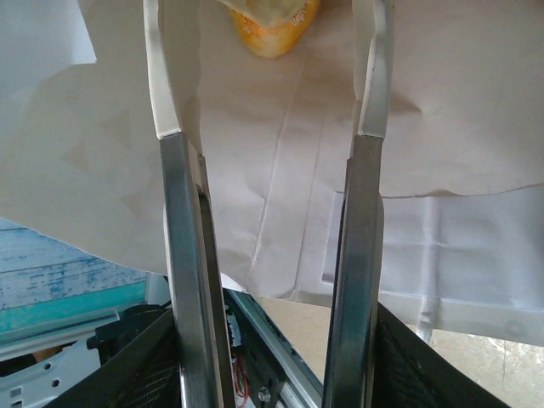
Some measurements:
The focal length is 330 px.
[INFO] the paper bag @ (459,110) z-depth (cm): 18.8
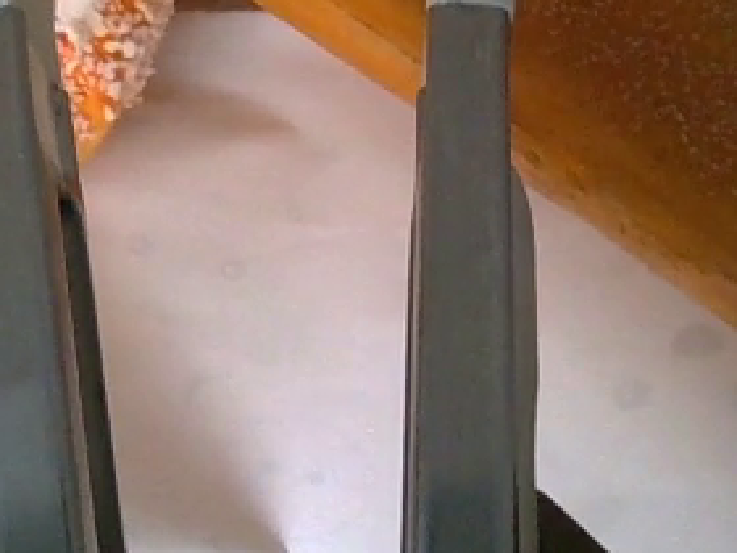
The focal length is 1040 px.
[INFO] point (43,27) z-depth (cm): 8.7
